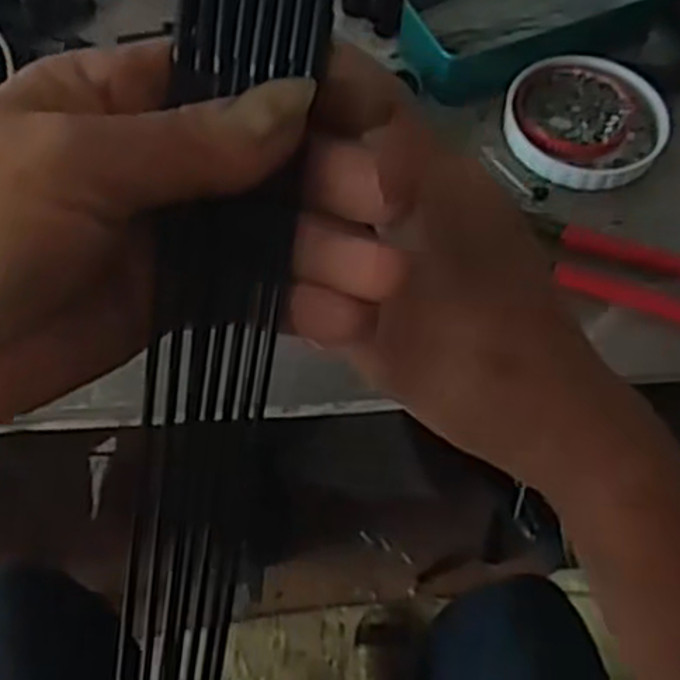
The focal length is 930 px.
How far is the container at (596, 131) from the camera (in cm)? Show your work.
Edges: (502, 123), (671, 123)
True size ≈ 9.7 cm
Size in pixels = 671 − 502 = 169 px
Distance = focal length × true size / size in pixels = 930 × 9.7 / 169 = 53.4 cm
